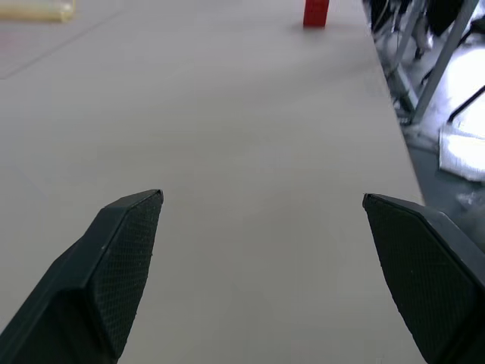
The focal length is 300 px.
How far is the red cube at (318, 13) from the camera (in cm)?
42.5
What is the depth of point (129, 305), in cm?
7.2
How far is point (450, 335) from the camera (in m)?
0.062
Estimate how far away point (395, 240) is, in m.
0.082
